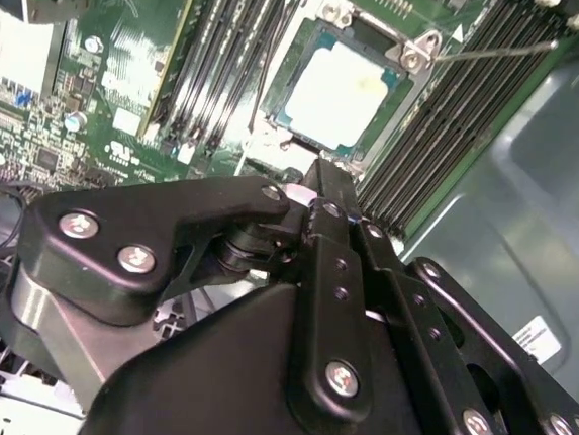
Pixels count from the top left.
How far away does the cpu near (336, 91) sit from the point where this was shot, in inches? Leave out the unit. Answer: 8.1
Based on this photo, what's the distance between the point at (124, 84) and the point at (405, 135), in inches? Leave out the unit. Answer: 6.2
quick check: the point at (187, 56) or the point at (424, 295) closer to cam? Answer: point at (424, 295)
Quick check: how far is the point at (7, 36) from the cpu near (336, 91), in inches? Leave out the unit. Answer: 6.5
please estimate depth for the point at (124, 84)
Measure in inches. Leave out the unit. Answer: 8.5
